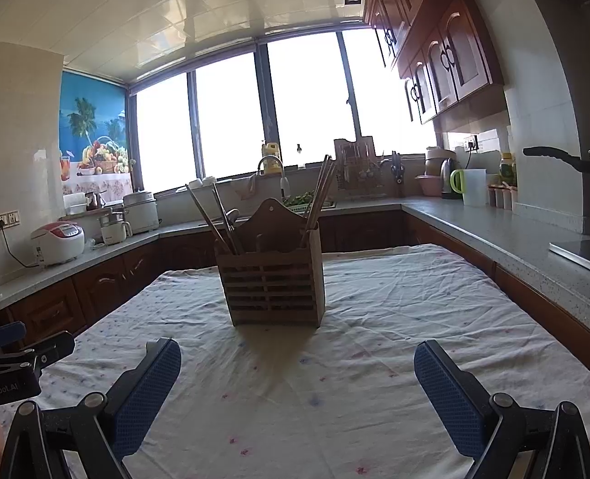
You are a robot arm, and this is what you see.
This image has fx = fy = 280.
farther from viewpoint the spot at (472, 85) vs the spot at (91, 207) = the spot at (91, 207)
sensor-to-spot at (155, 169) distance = 2.3 metres
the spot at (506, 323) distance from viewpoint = 0.3 metres
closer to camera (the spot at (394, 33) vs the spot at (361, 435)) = the spot at (361, 435)
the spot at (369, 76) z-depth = 1.9 metres
